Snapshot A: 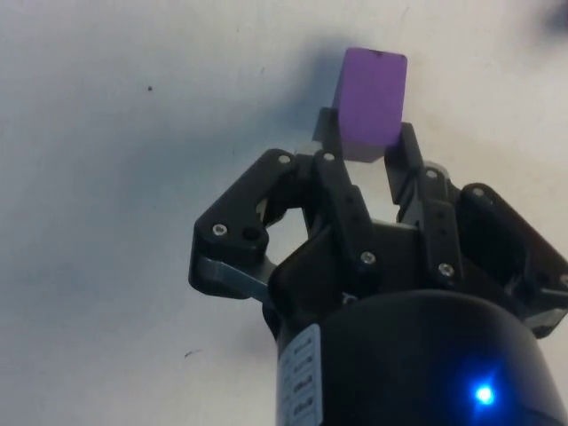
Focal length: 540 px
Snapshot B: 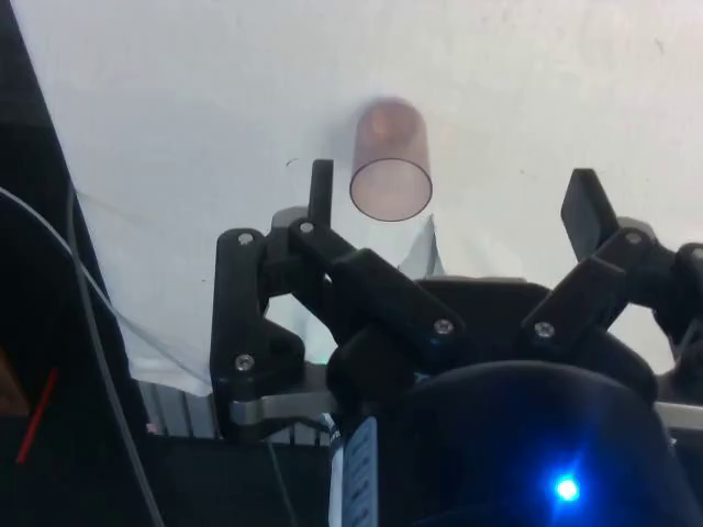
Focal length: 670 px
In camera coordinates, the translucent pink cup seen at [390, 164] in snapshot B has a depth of 0.529 m.
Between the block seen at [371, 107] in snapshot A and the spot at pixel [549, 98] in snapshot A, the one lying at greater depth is the spot at pixel [549, 98] in snapshot A.
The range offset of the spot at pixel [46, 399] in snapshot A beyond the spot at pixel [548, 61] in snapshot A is 0.167 m.
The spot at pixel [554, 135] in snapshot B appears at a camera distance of 0.611 m.
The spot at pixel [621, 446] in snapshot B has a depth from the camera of 0.107 m.
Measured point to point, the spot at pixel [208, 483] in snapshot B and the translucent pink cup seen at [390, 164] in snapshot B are 0.731 m apart.
